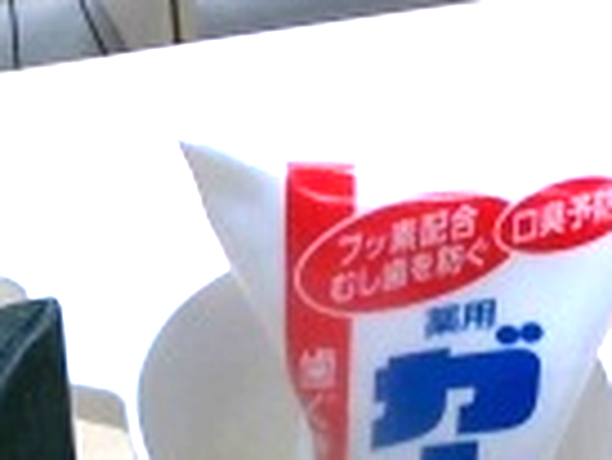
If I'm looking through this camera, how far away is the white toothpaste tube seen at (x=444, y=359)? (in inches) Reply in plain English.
4 in from the camera.
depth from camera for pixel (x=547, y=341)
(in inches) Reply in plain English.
Roughly 4 in.
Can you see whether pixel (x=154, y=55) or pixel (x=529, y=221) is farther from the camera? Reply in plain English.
It would be pixel (x=154, y=55).
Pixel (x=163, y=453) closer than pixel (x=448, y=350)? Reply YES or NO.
NO.
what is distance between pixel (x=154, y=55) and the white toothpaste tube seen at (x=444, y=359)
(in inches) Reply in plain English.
Close to 14 in.
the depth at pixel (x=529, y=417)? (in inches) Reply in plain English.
4 in from the camera.
